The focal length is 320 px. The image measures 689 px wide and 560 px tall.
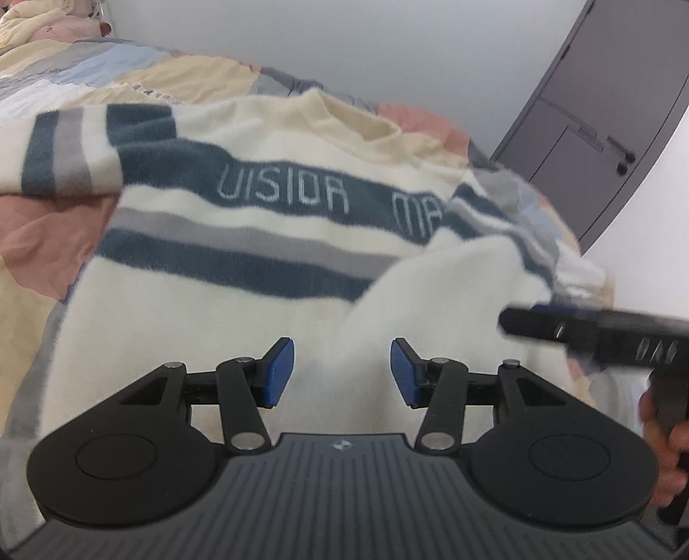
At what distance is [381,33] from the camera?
1265mm

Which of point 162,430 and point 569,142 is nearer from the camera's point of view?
point 162,430

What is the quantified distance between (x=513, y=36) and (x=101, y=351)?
1.972m

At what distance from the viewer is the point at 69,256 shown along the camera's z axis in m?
0.180

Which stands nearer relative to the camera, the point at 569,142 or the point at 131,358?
the point at 131,358

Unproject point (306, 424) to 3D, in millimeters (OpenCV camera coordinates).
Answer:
(-20, 79, 153)

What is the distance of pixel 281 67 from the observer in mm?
1376

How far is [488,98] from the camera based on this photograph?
1489mm

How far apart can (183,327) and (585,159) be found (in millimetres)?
1575

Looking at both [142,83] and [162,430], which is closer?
[162,430]

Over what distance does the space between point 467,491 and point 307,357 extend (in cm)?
15.2

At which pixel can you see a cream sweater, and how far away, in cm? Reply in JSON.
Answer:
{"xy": [215, 310], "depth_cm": 18.9}

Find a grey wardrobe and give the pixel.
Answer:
(603,108)

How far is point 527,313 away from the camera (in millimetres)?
155

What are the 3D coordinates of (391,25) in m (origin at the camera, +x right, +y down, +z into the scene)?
(0.223, -1.196, 1.231)

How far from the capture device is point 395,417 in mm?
171

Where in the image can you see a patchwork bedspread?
(43, 233)

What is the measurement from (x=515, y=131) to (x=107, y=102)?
1942 millimetres

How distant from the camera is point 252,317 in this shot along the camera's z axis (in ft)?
0.650

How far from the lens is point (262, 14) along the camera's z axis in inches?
45.87
